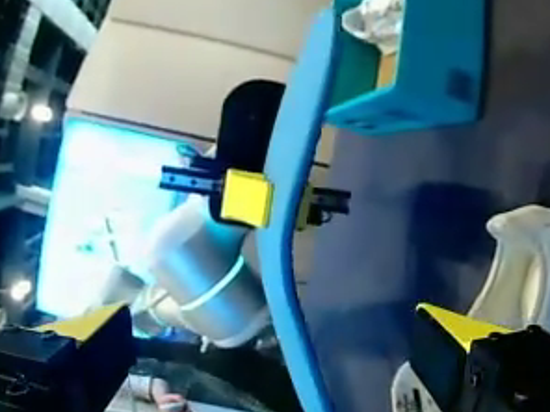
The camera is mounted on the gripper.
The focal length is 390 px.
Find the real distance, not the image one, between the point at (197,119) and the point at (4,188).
519.7cm
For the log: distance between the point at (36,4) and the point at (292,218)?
611.2cm
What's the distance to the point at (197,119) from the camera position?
203.9cm
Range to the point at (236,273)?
44.5cm
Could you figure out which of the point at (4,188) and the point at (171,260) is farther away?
The point at (4,188)
